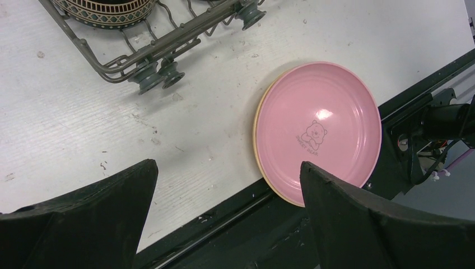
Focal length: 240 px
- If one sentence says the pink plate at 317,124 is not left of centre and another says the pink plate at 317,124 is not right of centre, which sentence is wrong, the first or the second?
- the second
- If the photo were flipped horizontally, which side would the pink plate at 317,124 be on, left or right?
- left
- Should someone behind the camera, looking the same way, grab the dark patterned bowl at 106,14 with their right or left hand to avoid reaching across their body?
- left
